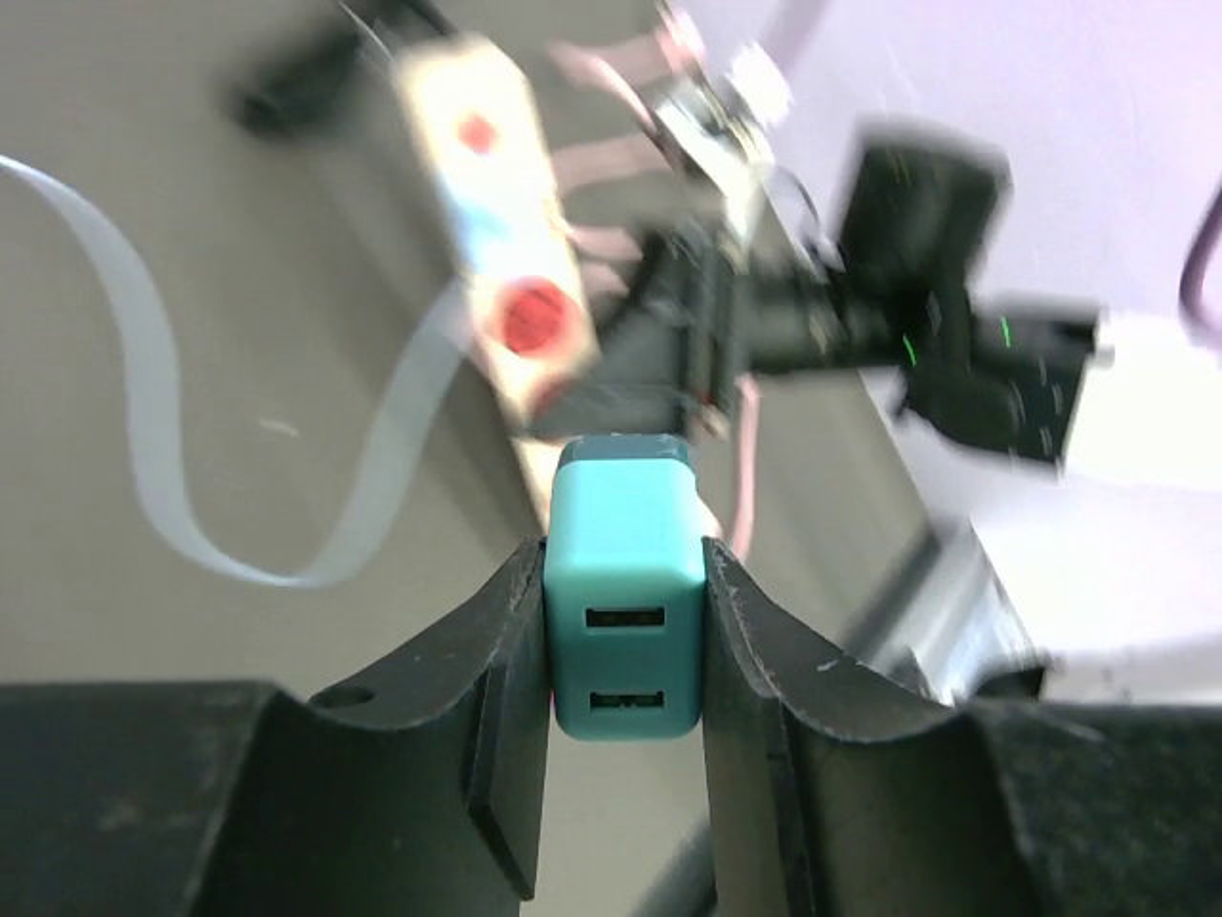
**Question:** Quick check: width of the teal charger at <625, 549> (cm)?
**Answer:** 2.5 cm

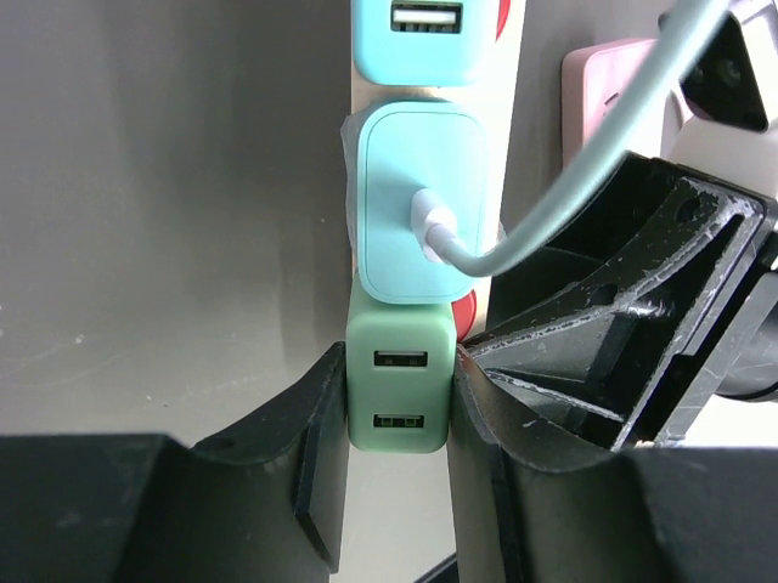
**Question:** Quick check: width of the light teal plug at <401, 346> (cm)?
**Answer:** 2.6 cm

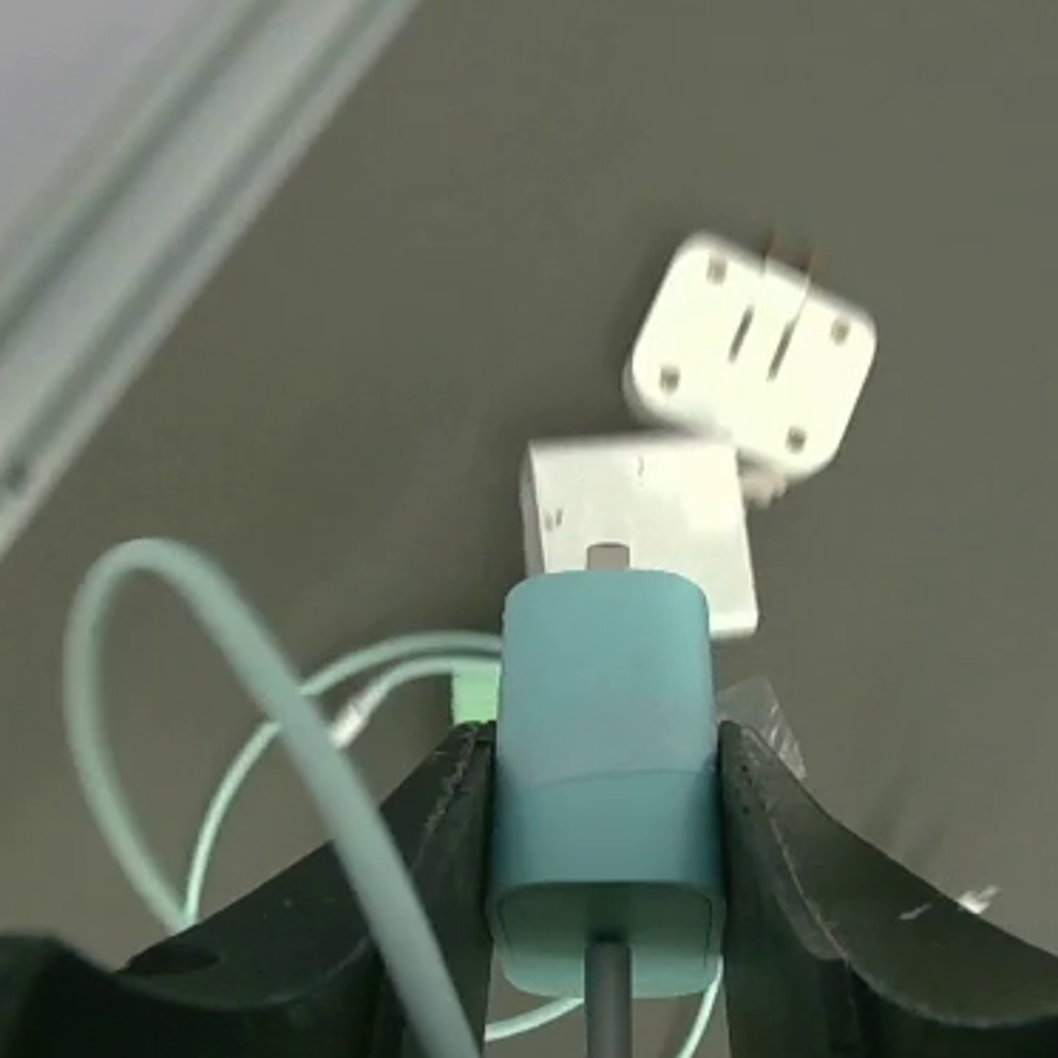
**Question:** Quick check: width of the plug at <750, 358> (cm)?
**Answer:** 6.6 cm

